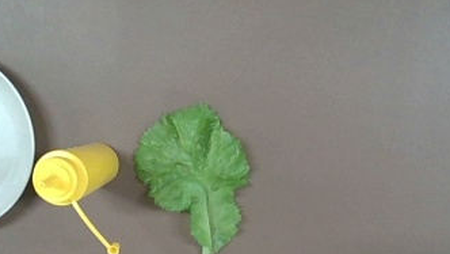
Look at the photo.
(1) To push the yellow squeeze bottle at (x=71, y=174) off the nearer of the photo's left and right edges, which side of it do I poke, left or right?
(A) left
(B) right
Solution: (B)
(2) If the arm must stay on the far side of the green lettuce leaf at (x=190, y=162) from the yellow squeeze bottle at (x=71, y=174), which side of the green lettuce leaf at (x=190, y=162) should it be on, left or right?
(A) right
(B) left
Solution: (A)
